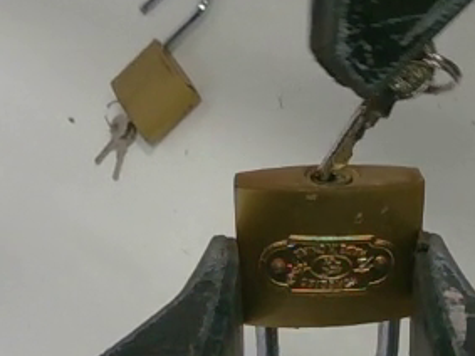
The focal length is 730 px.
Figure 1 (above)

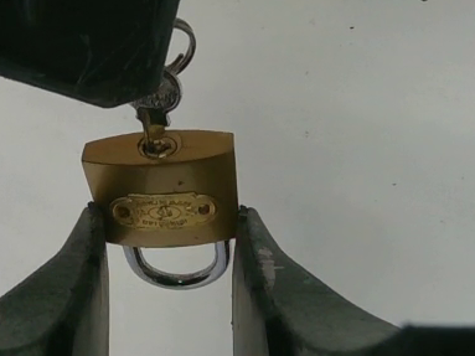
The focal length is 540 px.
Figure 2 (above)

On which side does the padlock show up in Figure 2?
left
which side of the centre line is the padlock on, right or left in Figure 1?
right
